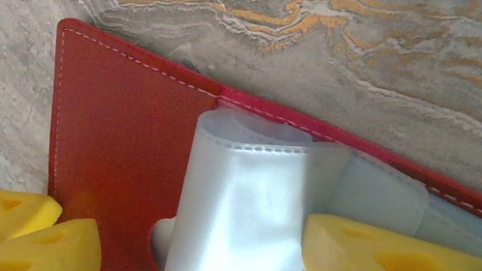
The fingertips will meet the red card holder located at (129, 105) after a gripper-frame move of 0.022 m left, 0.018 m up and 0.034 m forward.
